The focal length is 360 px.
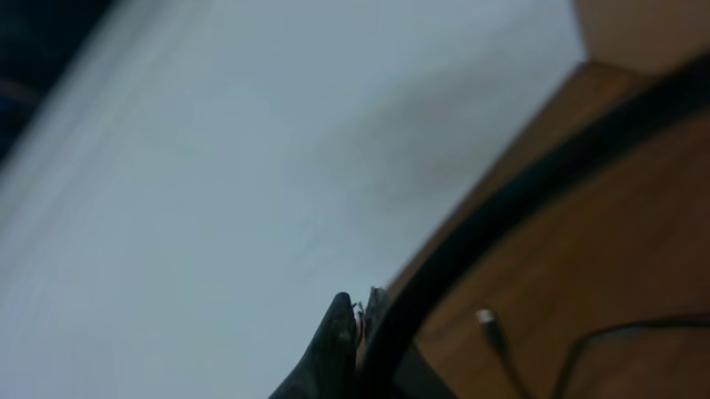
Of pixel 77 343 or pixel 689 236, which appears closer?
pixel 77 343

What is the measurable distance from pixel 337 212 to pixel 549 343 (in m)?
0.241

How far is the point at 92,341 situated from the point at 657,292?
49.1 cm

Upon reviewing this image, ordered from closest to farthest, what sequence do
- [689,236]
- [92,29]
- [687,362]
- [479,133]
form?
[92,29] < [687,362] < [689,236] < [479,133]

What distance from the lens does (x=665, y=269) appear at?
0.317m

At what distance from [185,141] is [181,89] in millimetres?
37

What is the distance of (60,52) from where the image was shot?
0.241 m

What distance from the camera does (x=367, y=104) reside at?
1.057 ft

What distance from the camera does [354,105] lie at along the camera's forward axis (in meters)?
0.316

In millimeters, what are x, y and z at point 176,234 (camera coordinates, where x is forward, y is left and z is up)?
(293, 143, -30)

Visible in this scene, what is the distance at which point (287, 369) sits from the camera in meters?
0.456

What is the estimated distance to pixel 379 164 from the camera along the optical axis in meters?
0.363

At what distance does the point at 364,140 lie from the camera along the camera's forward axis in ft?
1.114

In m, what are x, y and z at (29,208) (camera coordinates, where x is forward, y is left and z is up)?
(0.244, 0.221, -0.008)

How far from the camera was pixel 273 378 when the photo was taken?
17.73 inches

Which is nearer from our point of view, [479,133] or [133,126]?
[133,126]

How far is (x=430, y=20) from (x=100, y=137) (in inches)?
10.75

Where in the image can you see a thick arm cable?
(500,211)
